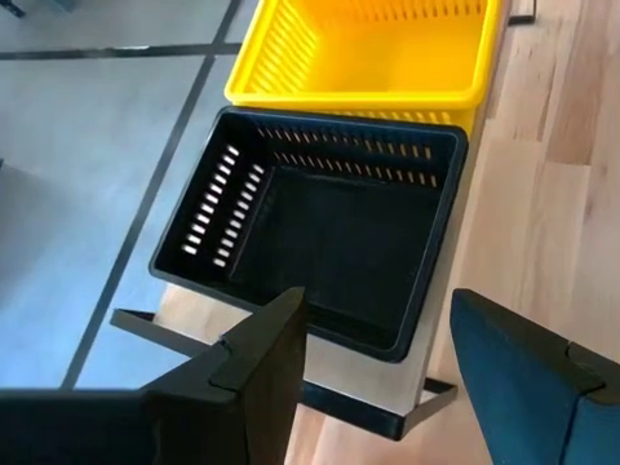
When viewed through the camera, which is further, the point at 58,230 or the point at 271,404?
the point at 58,230

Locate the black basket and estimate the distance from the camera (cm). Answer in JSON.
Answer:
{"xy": [319, 233], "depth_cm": 25.9}

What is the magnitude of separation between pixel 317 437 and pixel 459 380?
0.451 feet

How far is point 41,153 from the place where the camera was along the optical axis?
2.343 m

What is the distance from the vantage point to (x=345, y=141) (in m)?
0.235

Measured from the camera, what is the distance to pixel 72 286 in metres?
1.871

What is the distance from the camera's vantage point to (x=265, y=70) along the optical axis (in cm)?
28.6

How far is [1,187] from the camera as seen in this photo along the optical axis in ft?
7.825

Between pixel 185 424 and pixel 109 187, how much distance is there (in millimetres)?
2173

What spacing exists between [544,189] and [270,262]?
0.260 meters

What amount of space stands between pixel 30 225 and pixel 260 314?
97.10 inches

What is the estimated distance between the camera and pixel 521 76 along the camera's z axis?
0.406 metres

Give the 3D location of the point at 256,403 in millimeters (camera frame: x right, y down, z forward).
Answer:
(-8, 25, 63)

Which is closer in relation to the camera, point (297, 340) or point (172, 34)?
point (297, 340)

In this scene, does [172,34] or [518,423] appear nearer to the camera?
[518,423]

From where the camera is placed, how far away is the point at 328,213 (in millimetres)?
262

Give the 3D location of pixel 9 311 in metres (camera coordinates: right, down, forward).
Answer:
(-1.339, 0.358, 1.989)

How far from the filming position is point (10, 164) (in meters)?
2.428
